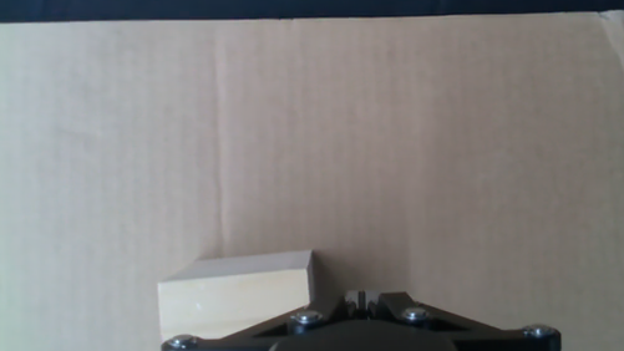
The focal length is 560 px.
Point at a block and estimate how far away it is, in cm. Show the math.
Position in the image: (228, 293)
Opposite edges: (159, 303), (313, 289)
Apparent span = √((313 - 159)² + (303 - 289)²) = 155 px
Physical span ≈ 6.1 cm
Depth = focal length × physical span / apparent span = 560 × 6.1 / 155 = 22.0 cm
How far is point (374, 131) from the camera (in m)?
0.298
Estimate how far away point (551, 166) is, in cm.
30.4
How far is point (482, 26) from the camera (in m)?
0.307
